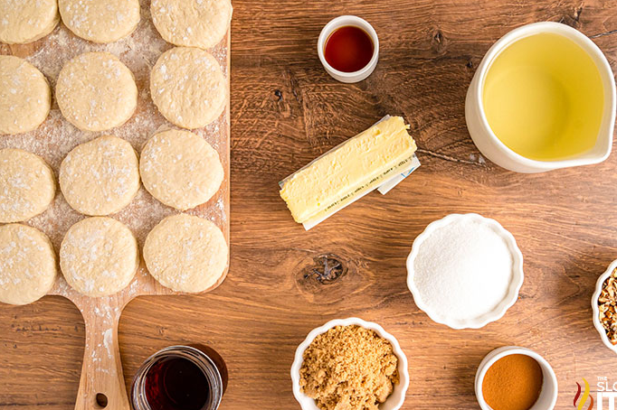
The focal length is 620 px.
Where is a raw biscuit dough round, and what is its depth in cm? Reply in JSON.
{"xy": [12, 185], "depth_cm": 51.9}
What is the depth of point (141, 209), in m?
0.536
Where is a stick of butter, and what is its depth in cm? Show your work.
Position in the image: (350, 171)
Opposite edges: (289, 207), (408, 135)
Span in pixels = √((408 - 289)² + (207 - 135)²) = 139 px
Actual span ≈ 11.8 cm
Distance = focal length × actual span / span in pixels = 620 × 11.8 / 139 = 52.6 cm
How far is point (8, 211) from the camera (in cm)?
52.1
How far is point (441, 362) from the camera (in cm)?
54.5
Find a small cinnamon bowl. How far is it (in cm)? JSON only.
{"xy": [536, 407], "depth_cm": 52.7}
